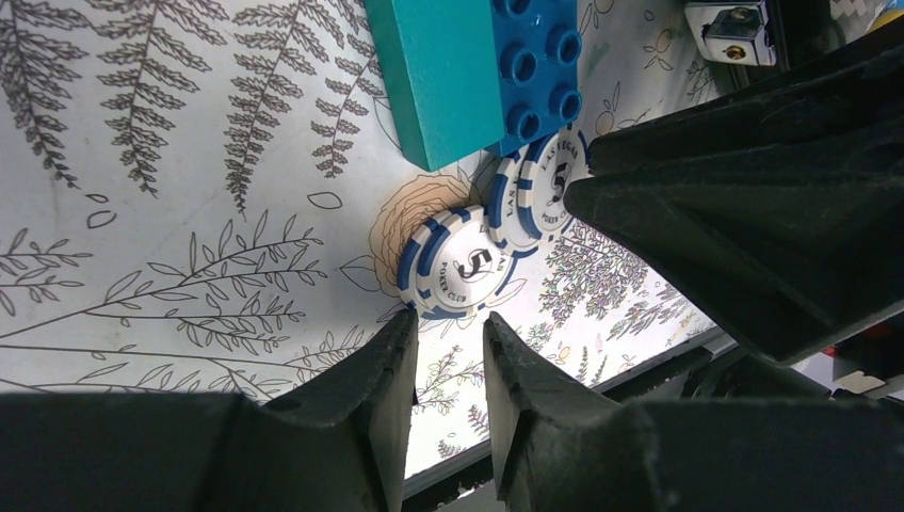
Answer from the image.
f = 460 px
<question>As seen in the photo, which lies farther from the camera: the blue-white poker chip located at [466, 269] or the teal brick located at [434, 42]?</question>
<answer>blue-white poker chip</answer>
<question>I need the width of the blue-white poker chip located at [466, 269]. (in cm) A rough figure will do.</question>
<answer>3</answer>
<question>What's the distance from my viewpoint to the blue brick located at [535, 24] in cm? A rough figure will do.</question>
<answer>12</answer>
